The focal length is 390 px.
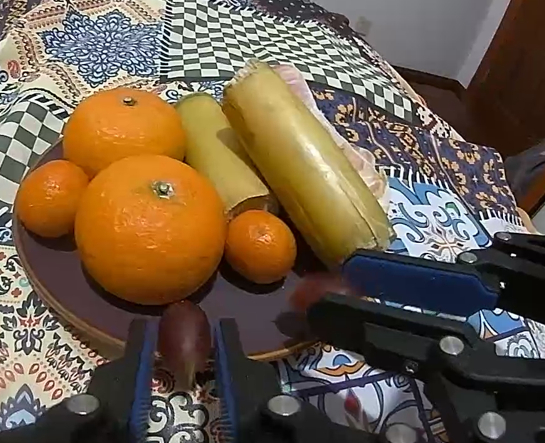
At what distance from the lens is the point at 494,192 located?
1.097 ft

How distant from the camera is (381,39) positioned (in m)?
1.716

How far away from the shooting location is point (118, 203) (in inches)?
5.21

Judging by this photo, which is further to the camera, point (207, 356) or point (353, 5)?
point (353, 5)

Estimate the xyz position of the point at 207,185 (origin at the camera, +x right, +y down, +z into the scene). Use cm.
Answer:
(-2.7, -1.5, 15.9)

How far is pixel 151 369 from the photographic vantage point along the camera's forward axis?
0.308 ft

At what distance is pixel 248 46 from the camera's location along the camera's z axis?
0.387 metres

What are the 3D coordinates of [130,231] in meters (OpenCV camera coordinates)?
(-0.050, 0.004, 0.130)

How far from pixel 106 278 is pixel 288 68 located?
0.165 m

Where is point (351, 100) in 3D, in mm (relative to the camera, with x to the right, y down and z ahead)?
(77, -112, 344)

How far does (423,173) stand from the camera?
0.978 ft

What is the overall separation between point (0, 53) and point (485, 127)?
2217 millimetres

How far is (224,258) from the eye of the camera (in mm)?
187

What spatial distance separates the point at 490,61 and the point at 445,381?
2304 mm

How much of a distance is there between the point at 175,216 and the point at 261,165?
0.056 meters

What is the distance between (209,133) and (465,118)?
2155mm

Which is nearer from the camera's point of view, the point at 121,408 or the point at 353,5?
the point at 121,408

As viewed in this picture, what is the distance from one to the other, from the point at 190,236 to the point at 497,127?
214.8 cm

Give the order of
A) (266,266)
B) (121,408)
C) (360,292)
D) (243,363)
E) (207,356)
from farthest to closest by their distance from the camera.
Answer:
(266,266), (360,292), (207,356), (243,363), (121,408)

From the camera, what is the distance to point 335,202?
16.3cm

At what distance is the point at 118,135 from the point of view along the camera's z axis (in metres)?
0.167

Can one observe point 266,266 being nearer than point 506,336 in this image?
Yes

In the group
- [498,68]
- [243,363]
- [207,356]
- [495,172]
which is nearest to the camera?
[243,363]
